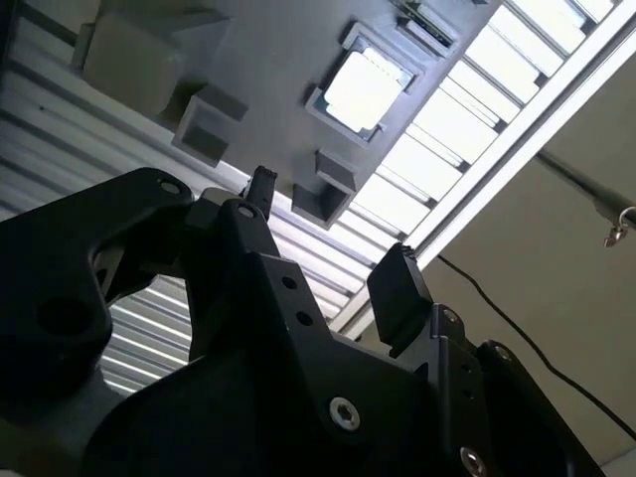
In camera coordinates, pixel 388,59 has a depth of 25.9 centimetres.
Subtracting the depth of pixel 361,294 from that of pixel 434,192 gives -5.7 centimetres.
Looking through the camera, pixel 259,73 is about 27.2 centimetres away.
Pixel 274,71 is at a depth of 27.1 centimetres.
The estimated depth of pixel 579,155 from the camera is 117.6 centimetres.
